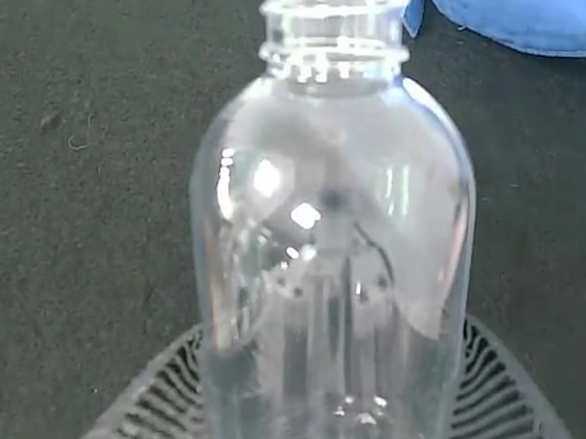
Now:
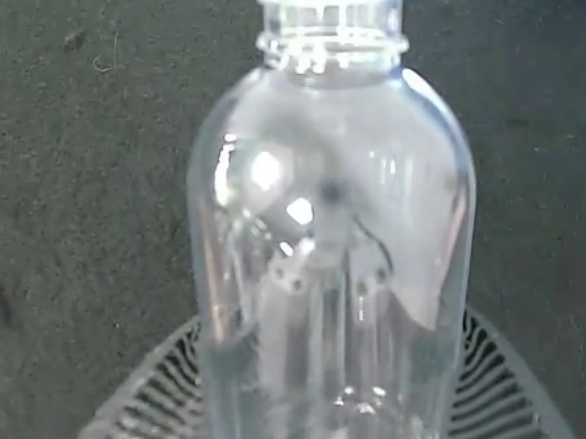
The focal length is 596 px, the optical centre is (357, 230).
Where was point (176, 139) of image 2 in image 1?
[148, 208]
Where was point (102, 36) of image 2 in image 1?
[76, 117]
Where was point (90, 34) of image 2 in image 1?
[65, 116]
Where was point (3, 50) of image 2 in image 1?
out of view
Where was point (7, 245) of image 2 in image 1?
out of view
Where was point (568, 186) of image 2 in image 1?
[515, 231]
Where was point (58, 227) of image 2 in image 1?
[37, 299]
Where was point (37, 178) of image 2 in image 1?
[16, 253]
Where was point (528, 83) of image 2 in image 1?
[473, 139]
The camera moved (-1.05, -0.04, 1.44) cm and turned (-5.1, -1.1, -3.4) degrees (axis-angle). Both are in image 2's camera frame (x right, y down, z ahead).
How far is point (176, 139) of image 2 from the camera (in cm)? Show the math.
In image 1: (148, 208)
Lens distortion: small
Corrected for the turn = (148, 208) rotated by (5.1, 1.1, 3.4) degrees = (162, 143)
Shift in x = 162 - 176 = -14 px
Pixels from centre = 162 - 357 = -195 px
Depth = (focal length × move right - pixels from centre × move ahead) / shift = (596 × (-1.05) - (-195) × 1.44) / (-14) = (-625.8 - (-280.8)) / (-14) = -345 / (-14) = 24.6 cm
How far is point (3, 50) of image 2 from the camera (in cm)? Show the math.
In image 1: out of view, so can't triangulate
Depth by eye ≈ 28.1 cm
